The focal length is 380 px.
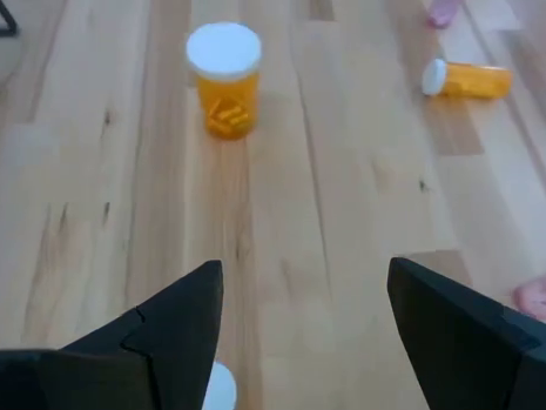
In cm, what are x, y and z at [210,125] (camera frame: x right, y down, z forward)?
(-4.5, -5.7, 27.2)

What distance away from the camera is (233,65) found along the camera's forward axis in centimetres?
22.3

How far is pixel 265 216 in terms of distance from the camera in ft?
0.82

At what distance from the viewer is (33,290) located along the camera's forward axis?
0.22 m

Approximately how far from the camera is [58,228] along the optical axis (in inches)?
9.40

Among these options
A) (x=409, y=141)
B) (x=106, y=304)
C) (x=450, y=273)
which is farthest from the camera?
(x=409, y=141)

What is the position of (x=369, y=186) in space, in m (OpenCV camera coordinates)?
(0.067, -0.013, 0.267)

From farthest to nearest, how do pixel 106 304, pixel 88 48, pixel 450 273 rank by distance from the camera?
pixel 88 48 → pixel 450 273 → pixel 106 304

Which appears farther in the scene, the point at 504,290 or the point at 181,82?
the point at 181,82

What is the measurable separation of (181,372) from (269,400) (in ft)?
0.49

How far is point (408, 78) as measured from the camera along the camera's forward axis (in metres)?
0.32

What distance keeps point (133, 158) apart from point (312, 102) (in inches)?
5.59

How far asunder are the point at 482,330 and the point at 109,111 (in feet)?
0.94

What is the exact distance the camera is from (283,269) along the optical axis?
0.771 ft

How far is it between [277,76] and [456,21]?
18.9 centimetres

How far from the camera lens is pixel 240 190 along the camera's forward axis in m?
0.26

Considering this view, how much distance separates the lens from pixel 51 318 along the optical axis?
0.699 feet

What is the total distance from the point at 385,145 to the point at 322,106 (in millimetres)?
58

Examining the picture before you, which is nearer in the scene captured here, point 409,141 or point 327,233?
point 327,233

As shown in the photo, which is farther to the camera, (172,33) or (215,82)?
(172,33)

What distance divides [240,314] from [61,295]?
0.345 feet

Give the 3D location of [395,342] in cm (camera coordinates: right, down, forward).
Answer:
(7.0, 7.9, 21.8)

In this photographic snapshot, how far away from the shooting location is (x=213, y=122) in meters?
0.27
